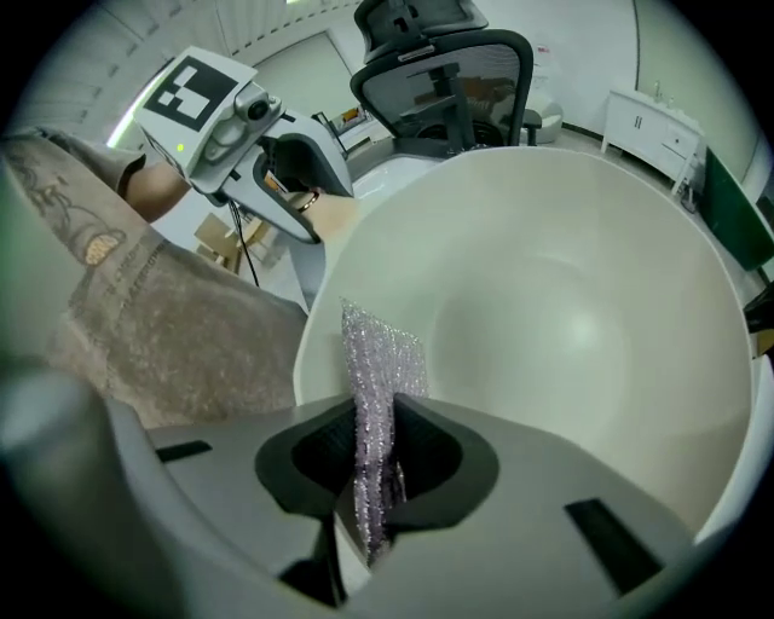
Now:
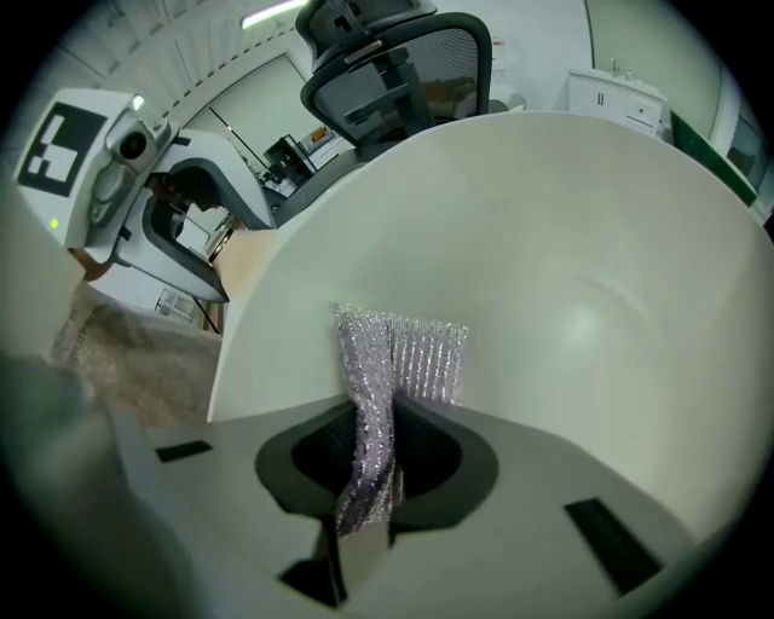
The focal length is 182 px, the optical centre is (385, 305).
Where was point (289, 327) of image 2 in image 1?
[371, 261]
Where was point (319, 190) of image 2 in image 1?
[359, 173]
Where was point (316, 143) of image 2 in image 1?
[346, 123]
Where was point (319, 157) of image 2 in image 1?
[349, 138]
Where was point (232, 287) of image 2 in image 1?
[326, 232]
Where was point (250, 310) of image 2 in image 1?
[349, 245]
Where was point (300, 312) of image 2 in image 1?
[378, 254]
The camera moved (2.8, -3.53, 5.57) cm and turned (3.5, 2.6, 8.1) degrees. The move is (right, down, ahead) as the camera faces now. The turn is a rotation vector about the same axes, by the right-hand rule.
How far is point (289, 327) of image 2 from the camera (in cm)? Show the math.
Same point in image 1: (371, 261)
Lens distortion: small
Corrected for the turn = (371, 261) rotated by (-3.5, -2.6, -8.1) degrees = (358, 275)
Parallax in x = 358 - 289 = 69 px
Pixels from centre = 358 - 385 = -27 px
Depth = (focal length × move right - pixels from centre × move ahead) / parallax = (182 × 2.8 - (-27) × 5.57) / 69 = (509.6 - (-150.39)) / 69 = 659.99 / 69 = 9.6 cm
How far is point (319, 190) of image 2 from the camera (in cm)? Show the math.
Same point in image 1: (359, 173)
Lens distortion: too large to triangulate
Depth by eye ≈ 44.0 cm
